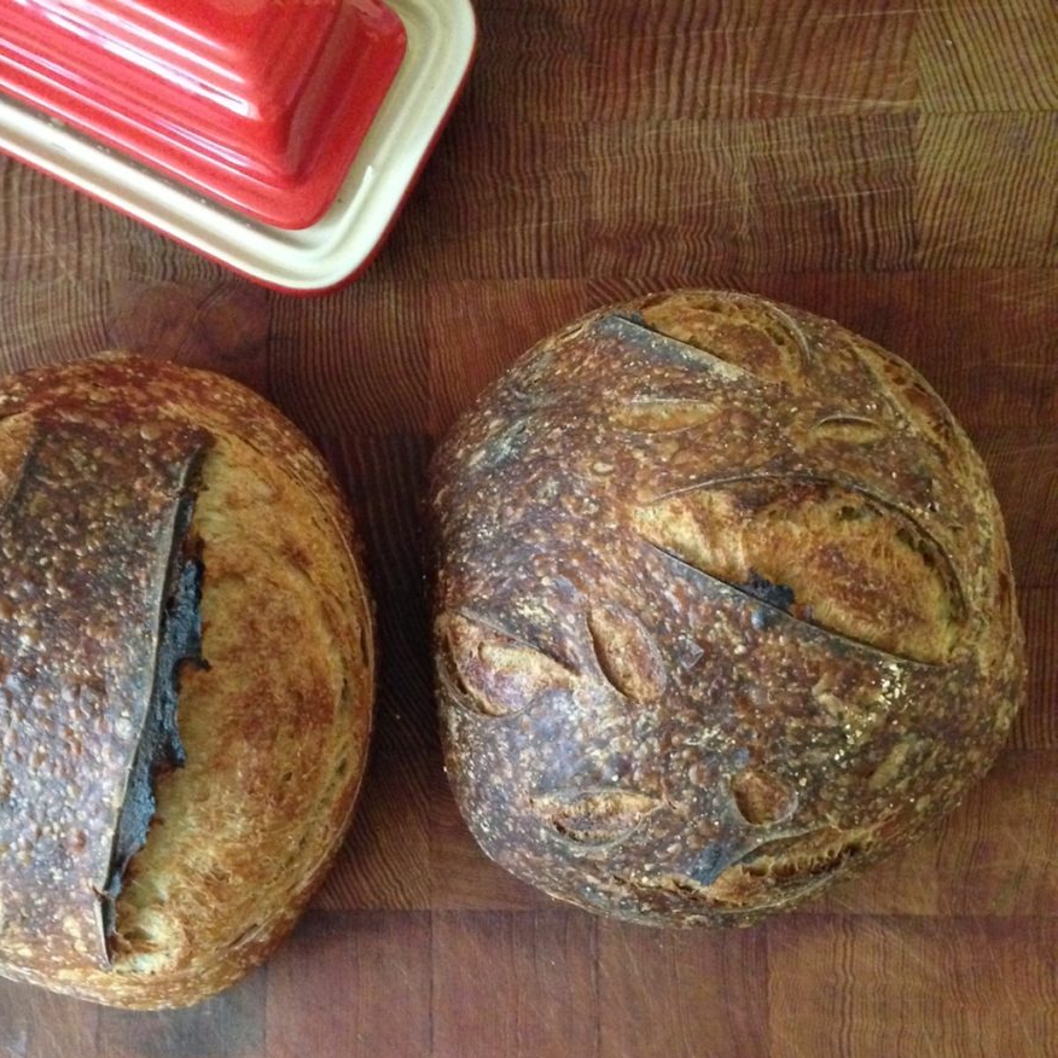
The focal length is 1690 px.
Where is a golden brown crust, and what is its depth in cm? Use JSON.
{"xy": [715, 609], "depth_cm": 56.2}
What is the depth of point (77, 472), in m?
0.571
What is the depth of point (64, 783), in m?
0.556
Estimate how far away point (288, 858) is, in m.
0.593
